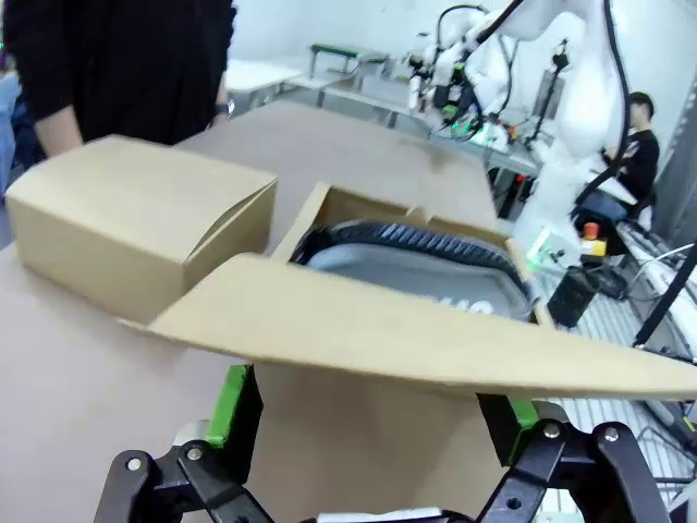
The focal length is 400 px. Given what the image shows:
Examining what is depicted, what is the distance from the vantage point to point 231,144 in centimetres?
69.0

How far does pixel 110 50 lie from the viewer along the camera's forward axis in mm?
479

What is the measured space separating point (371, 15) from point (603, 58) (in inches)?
116.91

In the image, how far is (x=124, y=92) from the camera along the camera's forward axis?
0.542 metres

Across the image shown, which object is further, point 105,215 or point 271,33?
point 271,33

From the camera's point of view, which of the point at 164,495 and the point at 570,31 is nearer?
the point at 164,495

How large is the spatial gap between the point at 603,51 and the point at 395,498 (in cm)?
86.5

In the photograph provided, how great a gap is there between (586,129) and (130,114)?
2.884 ft

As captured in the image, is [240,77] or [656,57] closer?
[240,77]

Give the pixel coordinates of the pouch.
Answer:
(414, 267)

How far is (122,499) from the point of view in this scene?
0.068 m

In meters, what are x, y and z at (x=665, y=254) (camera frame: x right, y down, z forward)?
(0.912, -0.037, 0.873)

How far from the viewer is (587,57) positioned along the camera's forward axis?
2.101 feet

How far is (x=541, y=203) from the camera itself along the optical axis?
0.833 m

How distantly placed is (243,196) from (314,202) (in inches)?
4.13

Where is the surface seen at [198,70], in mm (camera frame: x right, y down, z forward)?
(-292, -385, 667)

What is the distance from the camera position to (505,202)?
87.44 inches

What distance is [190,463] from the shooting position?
82mm
